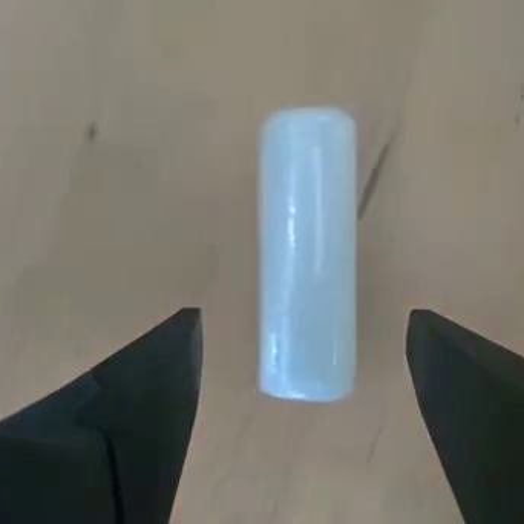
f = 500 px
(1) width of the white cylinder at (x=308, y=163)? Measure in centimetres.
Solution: 2.4 cm
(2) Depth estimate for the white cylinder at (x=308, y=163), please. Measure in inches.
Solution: 4.9 in
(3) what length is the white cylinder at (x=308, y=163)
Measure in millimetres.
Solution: 73 mm
